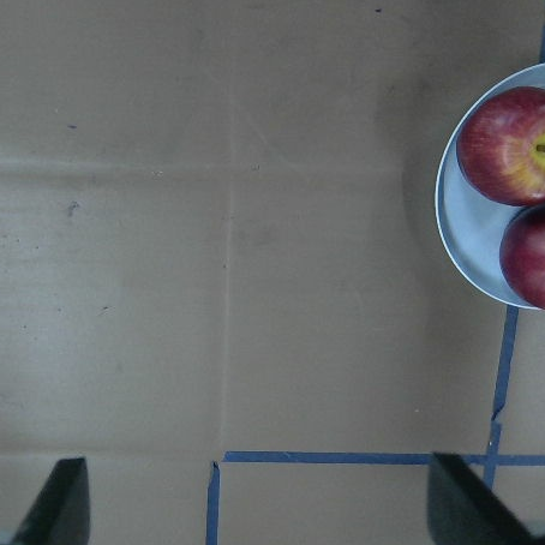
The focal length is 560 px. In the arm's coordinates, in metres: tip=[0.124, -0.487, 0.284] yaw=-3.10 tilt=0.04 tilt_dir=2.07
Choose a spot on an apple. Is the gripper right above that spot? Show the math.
Apple: pixel (525, 141)
Going straight down, the gripper lands at: (225, 292)
Offset right in the image ≈ 0.190 m
Offset up in the image ≈ 0.107 m
Image right, in the arm's axes = (cos(yaw), sin(yaw)) = (cos(-3.10), sin(-3.10)) = (-0.999, -0.042)
Image up, in the arm's axes = (-sin(yaw), cos(yaw)) = (0.042, -0.999)
Move = offset right · image right + offset up · image up = 0.190 · (-0.999, -0.042) + 0.107 · (0.042, -0.999) = (-0.185, -0.115) m
Goal = tip + move = (0.124, -0.487) + (-0.185, -0.115) = (-0.061, -0.602) m
Distance to move = √((-0.185)² + (-0.115)²) = 0.218 m
Lined up (within 0.02 m)? 0.218 ≥ 0.02, so no
